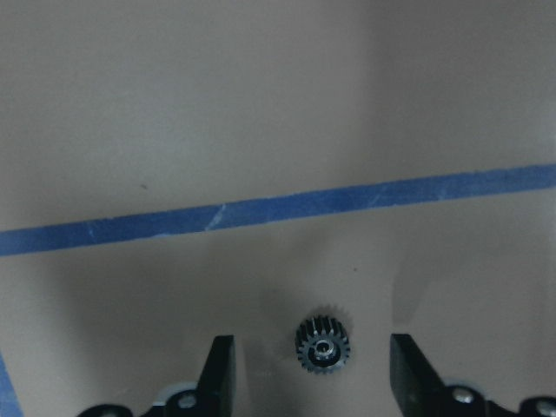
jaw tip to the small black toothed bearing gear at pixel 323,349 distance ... 8 mm
